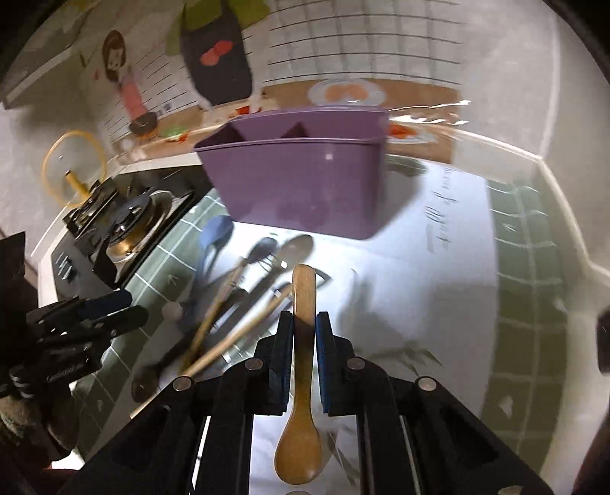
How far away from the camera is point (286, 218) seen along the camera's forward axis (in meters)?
0.240

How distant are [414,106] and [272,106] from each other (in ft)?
0.769

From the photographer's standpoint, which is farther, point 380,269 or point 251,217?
point 251,217

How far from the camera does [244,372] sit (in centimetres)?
7.3

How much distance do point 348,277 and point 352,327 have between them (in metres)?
0.047

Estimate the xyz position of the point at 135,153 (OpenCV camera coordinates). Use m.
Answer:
(-0.615, -0.384, 0.628)

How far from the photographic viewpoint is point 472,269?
0.178 m

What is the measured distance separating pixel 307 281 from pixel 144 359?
0.202 m

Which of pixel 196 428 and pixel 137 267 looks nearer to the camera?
pixel 196 428

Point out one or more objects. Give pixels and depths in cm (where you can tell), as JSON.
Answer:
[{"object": "wooden spoon", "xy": [303, 289], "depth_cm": 11.4}, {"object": "yellow-rimmed glass lid", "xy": [73, 168]}, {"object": "purple divided holder", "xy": [301, 183], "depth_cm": 19.3}, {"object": "blue spoon", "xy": [215, 236], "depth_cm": 25.3}]

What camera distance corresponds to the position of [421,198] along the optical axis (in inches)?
9.62

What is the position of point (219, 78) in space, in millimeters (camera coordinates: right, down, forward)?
(-159, -340, 324)

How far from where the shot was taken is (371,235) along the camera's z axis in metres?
0.220

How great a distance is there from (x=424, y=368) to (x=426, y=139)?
0.292 m

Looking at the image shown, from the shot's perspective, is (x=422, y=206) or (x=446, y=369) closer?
(x=446, y=369)

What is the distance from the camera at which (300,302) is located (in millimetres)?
114

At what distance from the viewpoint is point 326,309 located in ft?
0.619

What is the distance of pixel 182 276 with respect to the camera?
0.244m
